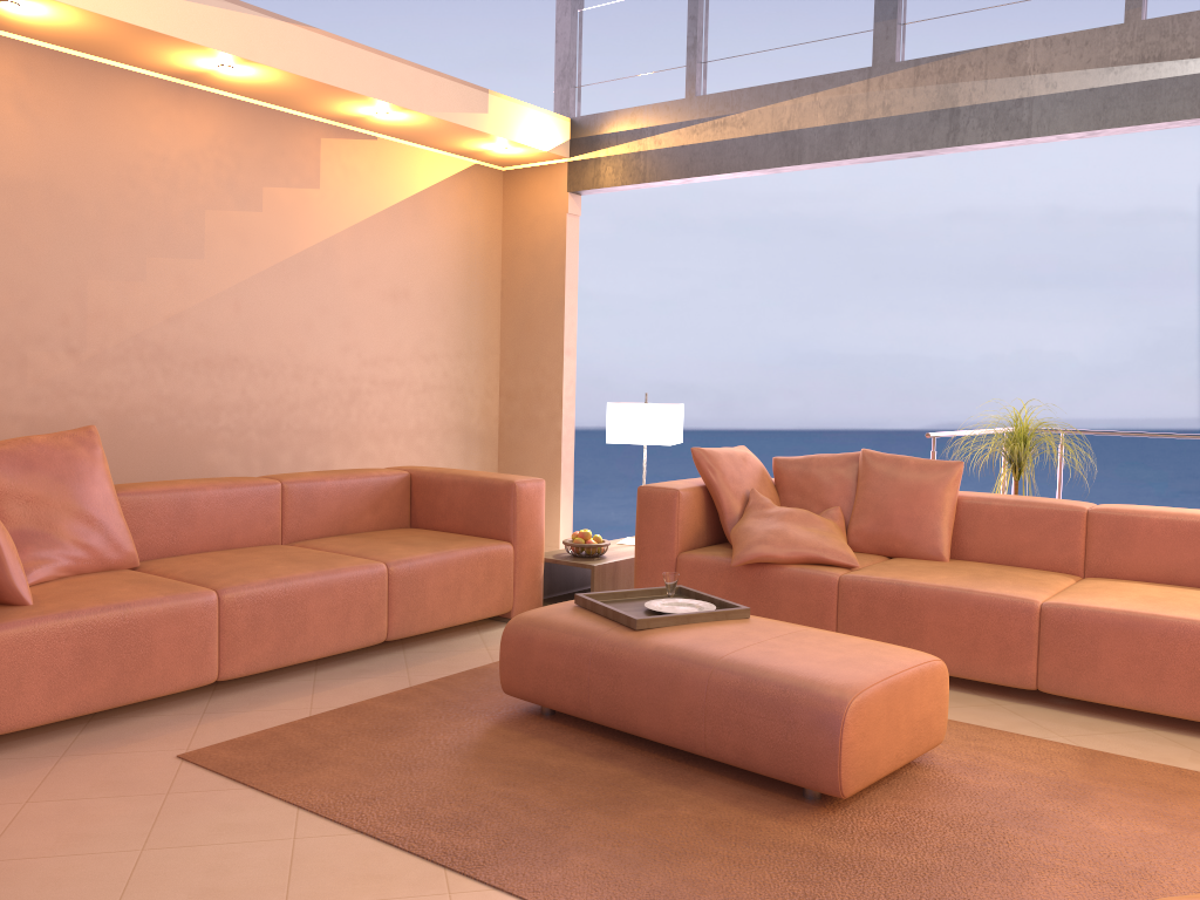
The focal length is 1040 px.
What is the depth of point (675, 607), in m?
3.464
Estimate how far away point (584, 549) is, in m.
5.056
